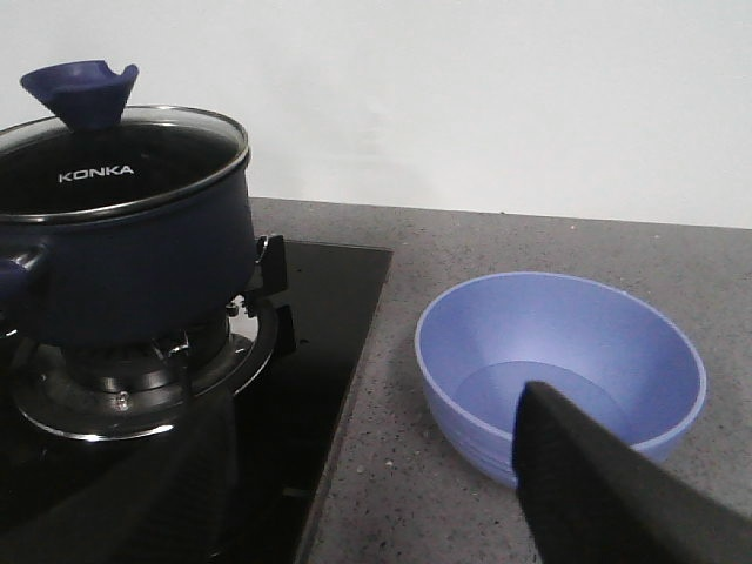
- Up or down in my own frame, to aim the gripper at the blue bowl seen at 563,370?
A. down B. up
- A
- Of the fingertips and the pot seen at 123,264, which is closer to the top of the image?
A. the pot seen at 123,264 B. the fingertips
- A
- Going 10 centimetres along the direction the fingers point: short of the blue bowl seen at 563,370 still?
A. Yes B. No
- A
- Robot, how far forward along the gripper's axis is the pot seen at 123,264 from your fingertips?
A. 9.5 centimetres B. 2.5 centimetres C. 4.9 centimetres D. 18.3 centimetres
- D
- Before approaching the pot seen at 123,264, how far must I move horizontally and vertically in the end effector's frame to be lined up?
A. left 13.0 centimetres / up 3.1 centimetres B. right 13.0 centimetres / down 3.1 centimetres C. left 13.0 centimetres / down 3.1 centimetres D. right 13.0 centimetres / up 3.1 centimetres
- C
